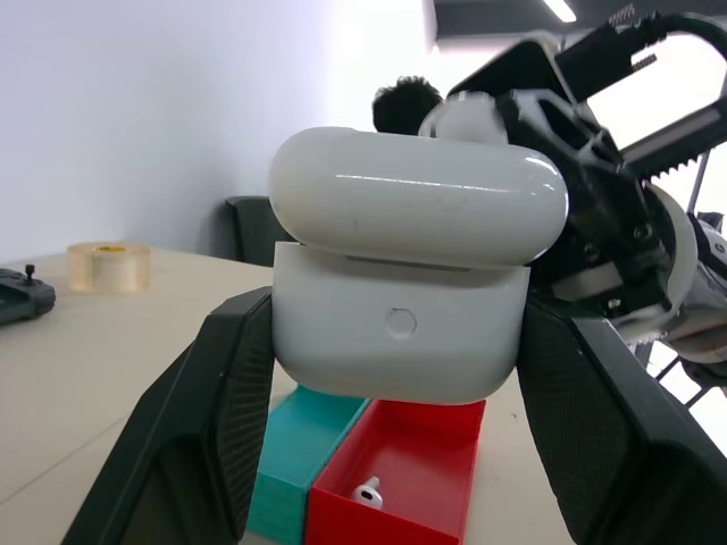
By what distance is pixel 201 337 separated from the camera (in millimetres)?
74

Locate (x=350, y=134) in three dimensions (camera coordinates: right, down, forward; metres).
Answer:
(-0.002, -0.026, 0.081)

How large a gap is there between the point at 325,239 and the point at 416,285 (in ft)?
0.064

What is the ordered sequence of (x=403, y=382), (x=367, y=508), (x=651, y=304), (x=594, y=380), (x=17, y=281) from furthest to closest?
(x=17, y=281) > (x=367, y=508) > (x=651, y=304) > (x=403, y=382) > (x=594, y=380)

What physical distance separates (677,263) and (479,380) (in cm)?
14.2

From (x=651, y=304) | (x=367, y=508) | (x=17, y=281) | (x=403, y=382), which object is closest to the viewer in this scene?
(x=403, y=382)

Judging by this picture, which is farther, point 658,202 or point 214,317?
point 658,202

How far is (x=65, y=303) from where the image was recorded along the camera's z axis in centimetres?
58.2

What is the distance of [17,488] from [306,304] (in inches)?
12.60

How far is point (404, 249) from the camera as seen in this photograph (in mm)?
79

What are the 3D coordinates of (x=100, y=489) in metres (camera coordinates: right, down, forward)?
(-0.033, 0.027, 0.055)

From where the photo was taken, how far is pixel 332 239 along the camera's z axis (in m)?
0.079

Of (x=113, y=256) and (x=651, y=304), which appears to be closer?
(x=651, y=304)

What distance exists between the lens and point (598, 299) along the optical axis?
0.427 ft

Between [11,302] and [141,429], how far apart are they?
58.2cm

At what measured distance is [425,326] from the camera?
0.280ft

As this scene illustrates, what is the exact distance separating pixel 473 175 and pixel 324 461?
0.247 metres

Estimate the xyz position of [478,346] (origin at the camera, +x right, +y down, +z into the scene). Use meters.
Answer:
(0.022, 0.014, 0.085)

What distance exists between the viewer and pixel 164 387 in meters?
0.065

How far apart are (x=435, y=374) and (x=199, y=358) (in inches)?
1.72

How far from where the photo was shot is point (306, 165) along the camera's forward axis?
0.077m

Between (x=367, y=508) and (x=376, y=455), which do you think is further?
(x=376, y=455)

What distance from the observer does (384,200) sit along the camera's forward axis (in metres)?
0.076
